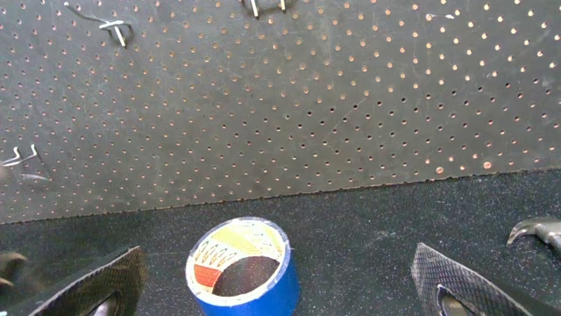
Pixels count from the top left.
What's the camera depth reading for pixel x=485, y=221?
27.6 cm.
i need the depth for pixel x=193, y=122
34.6 cm.
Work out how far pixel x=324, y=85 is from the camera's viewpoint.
30.9 cm.
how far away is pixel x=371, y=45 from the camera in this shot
28.8 cm.
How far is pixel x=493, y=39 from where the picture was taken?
27.4 cm.
